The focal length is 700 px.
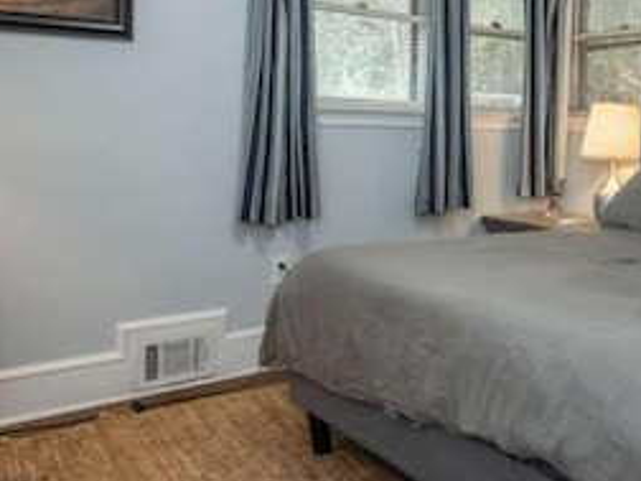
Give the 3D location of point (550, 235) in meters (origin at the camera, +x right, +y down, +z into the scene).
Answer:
(0.92, -0.02, 2.68)

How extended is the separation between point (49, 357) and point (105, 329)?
21 centimetres

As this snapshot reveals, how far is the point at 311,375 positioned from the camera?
228cm

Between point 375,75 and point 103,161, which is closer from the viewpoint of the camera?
point 103,161

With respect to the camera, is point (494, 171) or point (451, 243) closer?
point (451, 243)

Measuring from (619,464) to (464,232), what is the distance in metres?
2.74

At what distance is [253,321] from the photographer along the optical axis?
332cm

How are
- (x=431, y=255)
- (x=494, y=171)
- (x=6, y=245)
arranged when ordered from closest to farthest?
(x=431, y=255), (x=6, y=245), (x=494, y=171)

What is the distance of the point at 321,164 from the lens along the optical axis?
341 centimetres

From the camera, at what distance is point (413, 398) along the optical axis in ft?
5.94

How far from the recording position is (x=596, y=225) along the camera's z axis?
10.9ft

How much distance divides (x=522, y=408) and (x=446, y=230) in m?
2.44

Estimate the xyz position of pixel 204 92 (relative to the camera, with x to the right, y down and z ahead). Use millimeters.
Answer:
(-470, -643, 3069)

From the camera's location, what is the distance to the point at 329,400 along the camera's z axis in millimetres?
2280

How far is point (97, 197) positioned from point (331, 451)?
133 cm

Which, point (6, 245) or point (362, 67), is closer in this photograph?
point (6, 245)

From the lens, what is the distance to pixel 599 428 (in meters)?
1.27

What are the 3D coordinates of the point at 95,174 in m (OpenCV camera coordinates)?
(-0.84, -0.28, 2.91)

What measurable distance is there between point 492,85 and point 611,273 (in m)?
2.22

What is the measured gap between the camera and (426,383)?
69.4 inches

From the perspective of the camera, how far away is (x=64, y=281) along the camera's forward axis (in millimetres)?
2916

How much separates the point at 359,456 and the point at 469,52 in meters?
2.18

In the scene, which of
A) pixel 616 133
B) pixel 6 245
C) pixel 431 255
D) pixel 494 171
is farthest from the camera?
pixel 494 171
